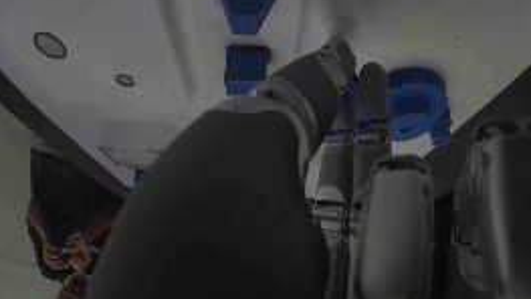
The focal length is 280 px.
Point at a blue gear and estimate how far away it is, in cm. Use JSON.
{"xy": [418, 95], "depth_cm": 16.1}
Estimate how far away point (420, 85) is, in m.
0.154
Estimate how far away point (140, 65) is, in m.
0.143
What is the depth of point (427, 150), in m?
0.262
